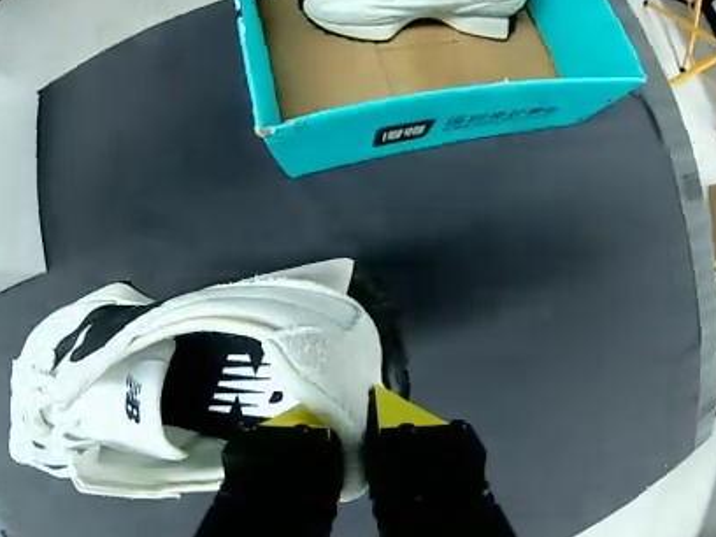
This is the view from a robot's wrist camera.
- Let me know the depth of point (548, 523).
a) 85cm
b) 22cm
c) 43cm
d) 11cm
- c
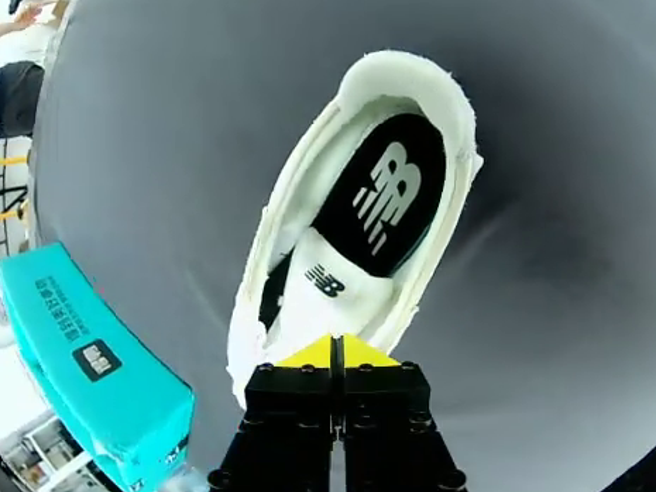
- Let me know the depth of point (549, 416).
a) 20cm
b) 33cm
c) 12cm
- a
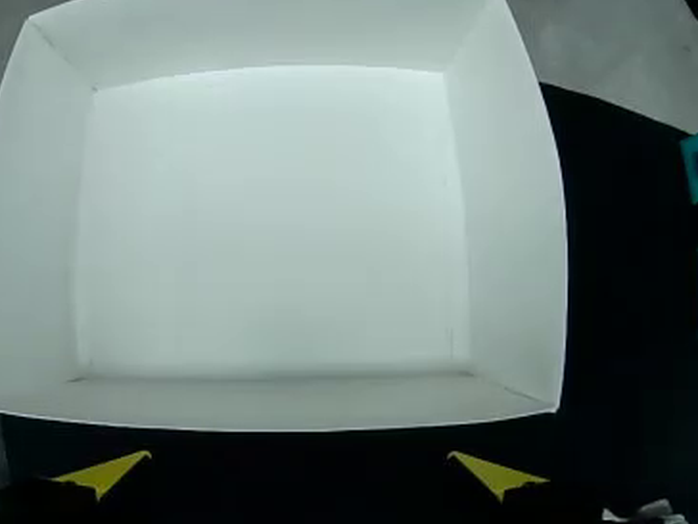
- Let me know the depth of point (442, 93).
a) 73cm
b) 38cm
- b
